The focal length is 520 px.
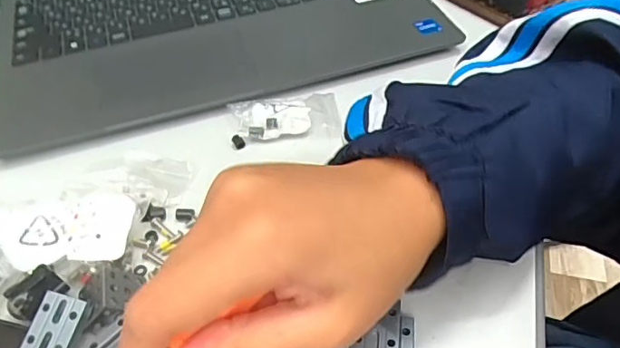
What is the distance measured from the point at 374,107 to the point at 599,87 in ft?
0.390

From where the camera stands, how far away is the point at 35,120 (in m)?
0.366

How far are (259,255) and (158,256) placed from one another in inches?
6.33

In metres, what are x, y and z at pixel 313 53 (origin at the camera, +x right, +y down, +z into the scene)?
(0.003, -0.109, 0.464)

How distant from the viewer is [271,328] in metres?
0.167

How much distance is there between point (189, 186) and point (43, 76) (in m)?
0.166

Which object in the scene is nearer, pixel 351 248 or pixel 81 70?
pixel 351 248

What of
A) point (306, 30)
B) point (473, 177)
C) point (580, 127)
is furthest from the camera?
point (306, 30)

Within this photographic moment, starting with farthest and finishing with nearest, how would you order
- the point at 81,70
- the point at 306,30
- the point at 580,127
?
1. the point at 306,30
2. the point at 81,70
3. the point at 580,127

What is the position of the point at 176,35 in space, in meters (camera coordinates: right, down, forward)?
(-0.110, -0.113, 0.424)

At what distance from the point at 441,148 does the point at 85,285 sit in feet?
0.661

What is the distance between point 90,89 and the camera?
385 mm

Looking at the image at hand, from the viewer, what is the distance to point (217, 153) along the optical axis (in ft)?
1.136

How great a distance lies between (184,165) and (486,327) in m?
0.204

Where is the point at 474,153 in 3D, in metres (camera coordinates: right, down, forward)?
(0.068, -0.008, 0.213)

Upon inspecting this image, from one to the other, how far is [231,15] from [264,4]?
0.031m

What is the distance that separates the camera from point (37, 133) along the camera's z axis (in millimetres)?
358

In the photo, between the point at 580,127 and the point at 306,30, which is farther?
the point at 306,30

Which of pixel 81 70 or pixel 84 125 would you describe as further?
pixel 81 70

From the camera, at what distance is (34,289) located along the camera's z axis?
10.30 inches

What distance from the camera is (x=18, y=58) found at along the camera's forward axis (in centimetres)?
41.1

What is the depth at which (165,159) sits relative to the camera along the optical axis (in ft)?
1.128

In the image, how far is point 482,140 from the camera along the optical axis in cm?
21.7
